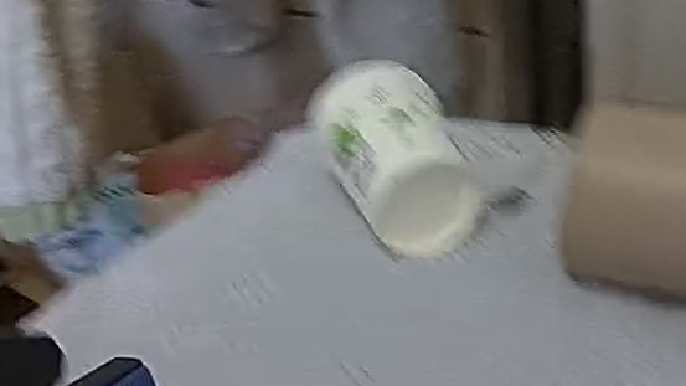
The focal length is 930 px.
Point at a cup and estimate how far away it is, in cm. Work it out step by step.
Location: (380, 122)
Edge pixels: (351, 66), (446, 252)
Apparent span = sqrt((446 - 351)^2 + (252 - 66)^2) = 209 px
True span: about 10.5 cm
Distance = focal length * true span / apparent span = 930 * 10.5 / 209 = 46.7 cm
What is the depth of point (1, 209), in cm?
95.4
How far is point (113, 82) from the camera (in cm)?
148.7
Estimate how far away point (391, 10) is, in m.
1.123
